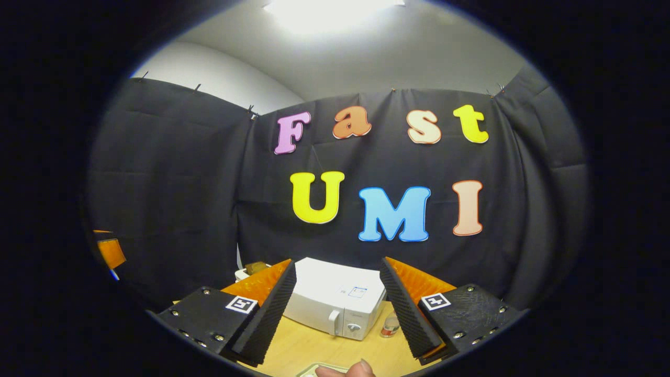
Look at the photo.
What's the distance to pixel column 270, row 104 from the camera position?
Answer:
Approx. 2.089 m
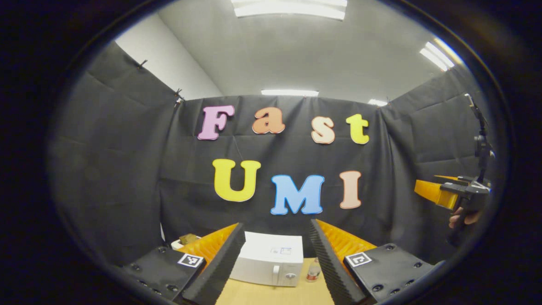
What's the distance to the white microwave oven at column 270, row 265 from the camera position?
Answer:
Approx. 0.430 m
